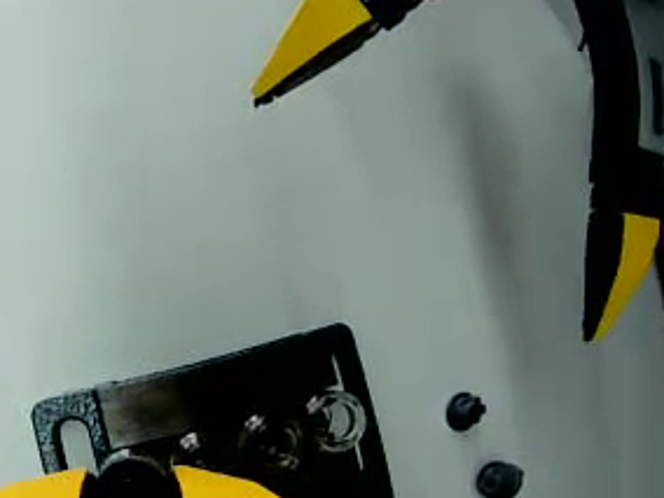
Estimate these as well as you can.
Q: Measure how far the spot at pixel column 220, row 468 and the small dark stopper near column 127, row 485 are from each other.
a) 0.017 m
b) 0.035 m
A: b)
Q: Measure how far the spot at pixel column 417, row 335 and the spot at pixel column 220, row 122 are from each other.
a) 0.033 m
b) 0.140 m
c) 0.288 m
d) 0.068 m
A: b)
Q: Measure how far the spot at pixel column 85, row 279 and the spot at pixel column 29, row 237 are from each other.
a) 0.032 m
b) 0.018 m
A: a)
